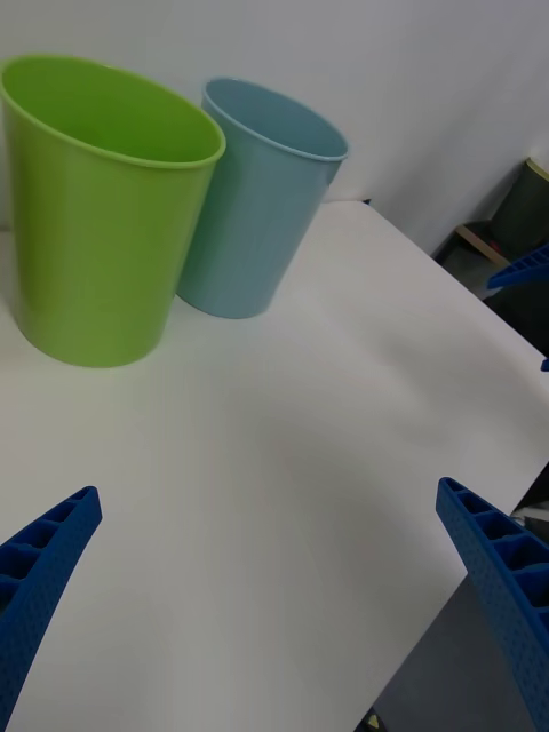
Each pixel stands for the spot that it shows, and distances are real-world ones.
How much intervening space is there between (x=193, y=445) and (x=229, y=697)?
0.662 ft

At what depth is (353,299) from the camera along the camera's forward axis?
71.0 centimetres

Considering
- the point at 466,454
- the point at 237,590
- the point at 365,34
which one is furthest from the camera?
the point at 365,34

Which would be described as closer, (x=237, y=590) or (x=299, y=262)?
(x=237, y=590)

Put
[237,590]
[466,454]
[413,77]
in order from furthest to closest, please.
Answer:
[413,77]
[466,454]
[237,590]

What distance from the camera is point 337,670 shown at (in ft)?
1.122

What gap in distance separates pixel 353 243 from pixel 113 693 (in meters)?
0.749

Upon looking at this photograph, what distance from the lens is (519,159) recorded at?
136.4 cm

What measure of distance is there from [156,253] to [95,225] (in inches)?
2.13

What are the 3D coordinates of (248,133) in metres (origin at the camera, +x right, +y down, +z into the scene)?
(-0.022, -0.211, 0.402)

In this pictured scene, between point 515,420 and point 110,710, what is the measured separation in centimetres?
60.1

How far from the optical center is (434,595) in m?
0.415

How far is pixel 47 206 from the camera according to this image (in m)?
0.322

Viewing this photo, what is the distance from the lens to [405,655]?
0.369 meters

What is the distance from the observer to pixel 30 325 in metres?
0.422

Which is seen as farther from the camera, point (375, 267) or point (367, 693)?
point (375, 267)

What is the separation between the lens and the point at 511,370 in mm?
740

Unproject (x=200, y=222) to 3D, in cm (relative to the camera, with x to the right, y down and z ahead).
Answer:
(-7.8, -15.8, 48.6)

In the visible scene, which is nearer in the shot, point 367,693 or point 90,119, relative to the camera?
point 367,693

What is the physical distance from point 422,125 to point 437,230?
1.641ft

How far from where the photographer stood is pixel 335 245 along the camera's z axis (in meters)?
0.801

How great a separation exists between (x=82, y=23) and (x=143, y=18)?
0.213 feet

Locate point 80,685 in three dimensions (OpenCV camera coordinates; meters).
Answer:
(-0.122, 0.202, 0.283)
